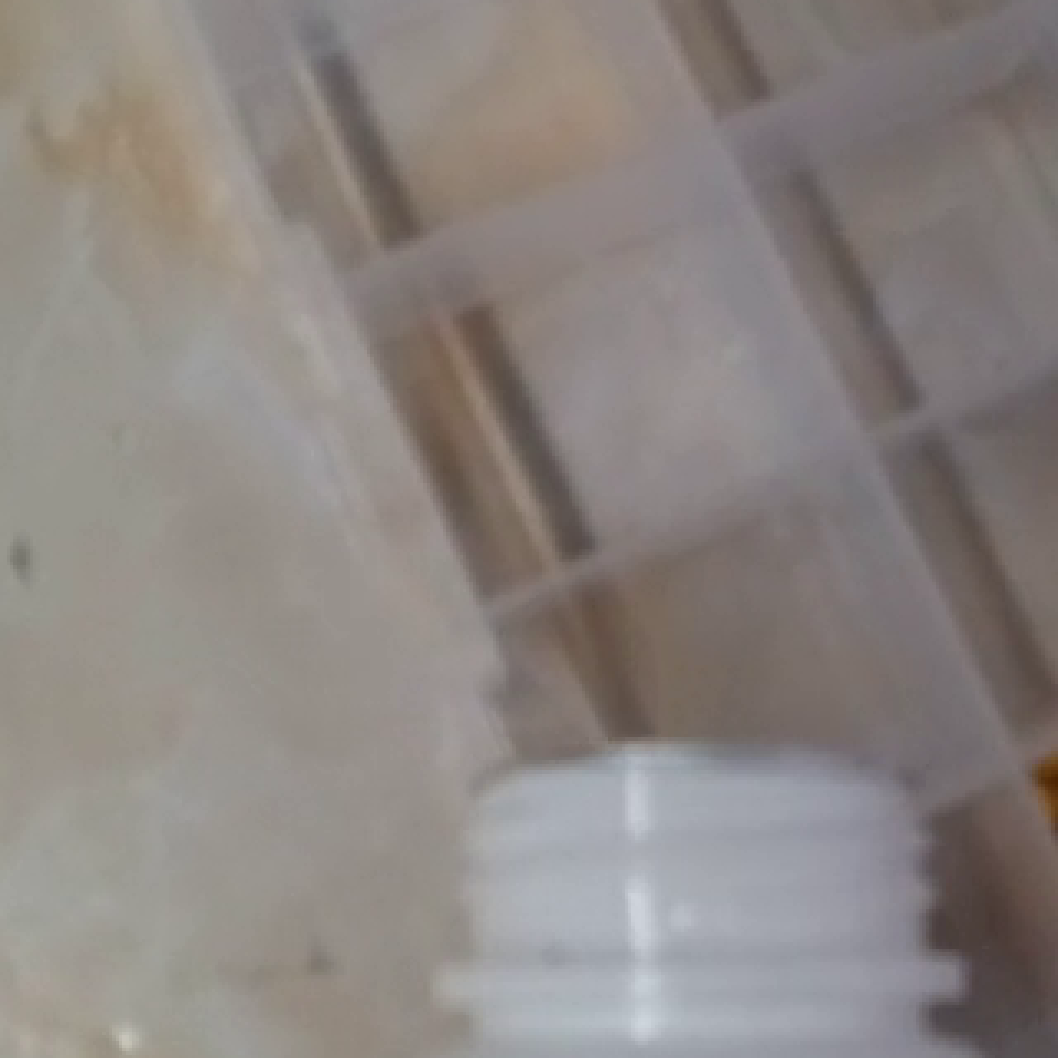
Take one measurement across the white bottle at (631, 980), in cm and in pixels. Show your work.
Real span ≈ 2.8 cm
Edge pixels: (444, 980), (960, 980)
Apparent span = 960 - 444 = 516 px
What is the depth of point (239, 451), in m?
0.132
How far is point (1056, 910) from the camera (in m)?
0.127
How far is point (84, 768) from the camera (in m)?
0.126
